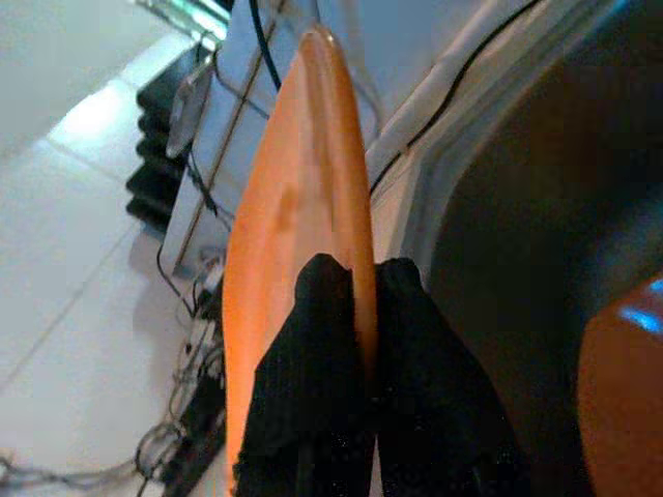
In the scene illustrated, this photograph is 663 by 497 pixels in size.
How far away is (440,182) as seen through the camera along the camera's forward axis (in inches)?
13.73

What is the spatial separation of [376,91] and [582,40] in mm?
197

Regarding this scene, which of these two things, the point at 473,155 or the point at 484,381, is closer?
the point at 484,381

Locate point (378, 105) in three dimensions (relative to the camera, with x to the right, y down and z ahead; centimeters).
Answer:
(5.1, -15.0, 43.5)

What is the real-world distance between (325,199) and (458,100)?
29.3cm

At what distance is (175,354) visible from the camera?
81.9 centimetres

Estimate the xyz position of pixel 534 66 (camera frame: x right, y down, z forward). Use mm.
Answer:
(148, -131, 297)

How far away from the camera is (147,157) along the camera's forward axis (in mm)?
706

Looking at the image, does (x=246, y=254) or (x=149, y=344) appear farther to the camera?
(x=149, y=344)

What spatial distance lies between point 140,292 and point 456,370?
0.877 metres

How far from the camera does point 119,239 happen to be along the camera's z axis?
86.4cm

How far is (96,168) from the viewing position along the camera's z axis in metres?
0.910

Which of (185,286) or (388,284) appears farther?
(185,286)

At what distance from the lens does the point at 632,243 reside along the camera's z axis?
31.5 centimetres

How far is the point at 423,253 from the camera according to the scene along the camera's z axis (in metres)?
0.316

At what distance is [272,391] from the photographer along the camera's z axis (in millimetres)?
61

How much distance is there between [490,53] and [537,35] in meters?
0.056

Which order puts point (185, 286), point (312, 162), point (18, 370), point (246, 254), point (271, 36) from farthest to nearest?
point (185, 286)
point (18, 370)
point (271, 36)
point (246, 254)
point (312, 162)

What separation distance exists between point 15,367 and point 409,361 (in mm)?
859

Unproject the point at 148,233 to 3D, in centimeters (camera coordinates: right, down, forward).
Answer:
(-39.2, -3.1, 89.4)

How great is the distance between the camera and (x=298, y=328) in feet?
0.224

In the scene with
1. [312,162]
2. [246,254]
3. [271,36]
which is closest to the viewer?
[312,162]

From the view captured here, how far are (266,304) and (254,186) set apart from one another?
0.069m
